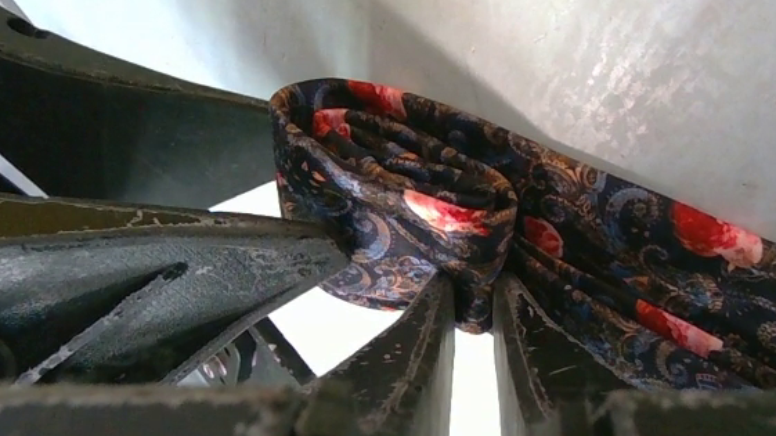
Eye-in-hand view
Relative to my fingertips, how far to the side is the fabric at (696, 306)? Roughly is fine.
Around 45 millimeters right.

Need depth of the fabric from the camera. Roughly is fine.
The camera is 119 millimeters from the fabric.

